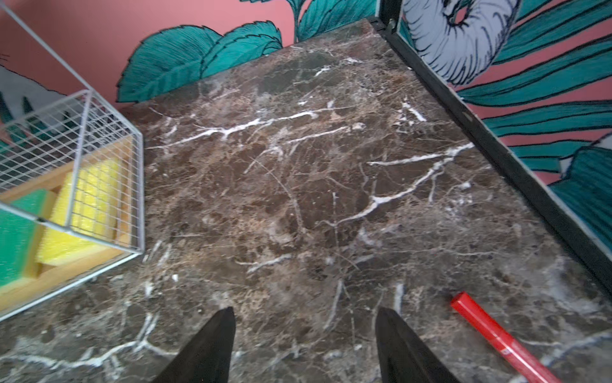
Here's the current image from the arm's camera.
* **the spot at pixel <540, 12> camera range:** 213 millimetres
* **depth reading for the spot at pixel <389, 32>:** 378 millimetres
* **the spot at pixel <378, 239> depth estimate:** 215 millimetres
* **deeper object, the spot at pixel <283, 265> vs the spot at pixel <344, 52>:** the spot at pixel <344, 52>
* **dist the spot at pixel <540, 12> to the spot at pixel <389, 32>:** 210 millimetres
